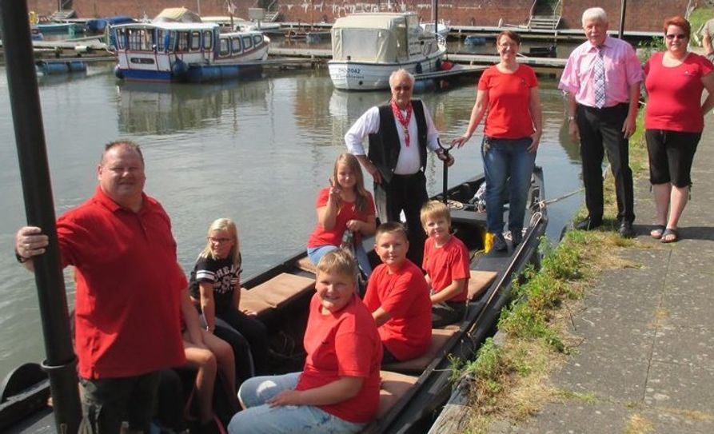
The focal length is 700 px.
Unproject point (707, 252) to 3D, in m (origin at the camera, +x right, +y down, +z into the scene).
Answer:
(2.85, 0.29, 5.74)

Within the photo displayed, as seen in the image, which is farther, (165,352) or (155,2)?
(155,2)

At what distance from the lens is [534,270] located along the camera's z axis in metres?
6.23

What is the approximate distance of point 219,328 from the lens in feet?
14.5

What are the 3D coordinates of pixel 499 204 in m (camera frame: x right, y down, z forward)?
(1.32, -0.12, 6.55)

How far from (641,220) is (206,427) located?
14.8 ft

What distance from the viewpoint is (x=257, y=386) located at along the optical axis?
3.82 m

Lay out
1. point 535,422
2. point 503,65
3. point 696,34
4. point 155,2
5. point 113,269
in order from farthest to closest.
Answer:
point 155,2 → point 696,34 → point 503,65 → point 535,422 → point 113,269

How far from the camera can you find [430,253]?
5000 mm

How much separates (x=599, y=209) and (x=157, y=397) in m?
4.43

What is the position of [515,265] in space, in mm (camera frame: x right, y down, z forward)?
(1394, 430, 6207)

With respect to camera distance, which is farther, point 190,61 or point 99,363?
point 190,61

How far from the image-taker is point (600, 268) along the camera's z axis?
553 centimetres

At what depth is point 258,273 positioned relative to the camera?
579 cm

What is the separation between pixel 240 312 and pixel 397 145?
6.43 ft

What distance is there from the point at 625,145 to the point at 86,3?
61.7 m

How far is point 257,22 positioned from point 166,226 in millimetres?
47706

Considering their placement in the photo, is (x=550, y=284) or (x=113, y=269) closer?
(x=113, y=269)

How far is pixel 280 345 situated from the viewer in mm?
5324

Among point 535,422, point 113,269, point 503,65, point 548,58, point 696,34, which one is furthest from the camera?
point 548,58

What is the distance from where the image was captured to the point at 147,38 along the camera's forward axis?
30406 millimetres

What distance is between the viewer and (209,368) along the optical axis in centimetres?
387

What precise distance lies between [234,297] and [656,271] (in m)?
3.22
